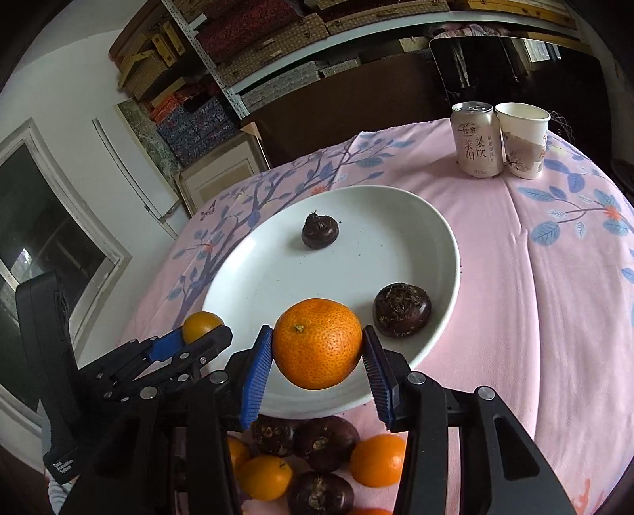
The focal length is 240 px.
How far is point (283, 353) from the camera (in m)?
0.102
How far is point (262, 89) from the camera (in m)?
0.899
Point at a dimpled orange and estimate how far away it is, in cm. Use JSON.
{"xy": [317, 349], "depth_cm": 9.9}
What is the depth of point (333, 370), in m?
0.099
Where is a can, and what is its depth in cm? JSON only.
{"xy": [476, 139], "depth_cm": 20.7}
